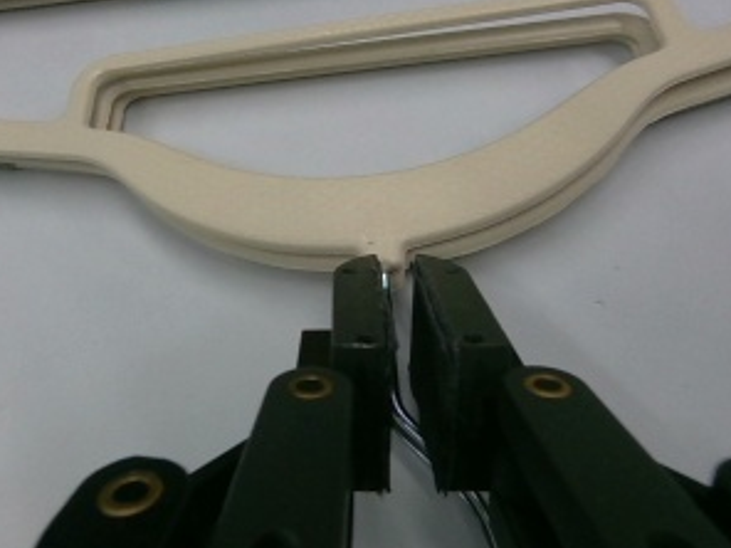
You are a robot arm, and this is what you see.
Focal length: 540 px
**Question:** Depth to the spot at column 45, row 344, please. In millimetres, please. A rough figure will do.
**Answer:** 120

**Question:** Depth to the spot at column 606, row 369, please. In millimetres, please. A rough figure will do.
**Answer:** 107

**Question:** the depth at the spot at column 40, row 317 in millimetres? A rough figure will do.
**Answer:** 123

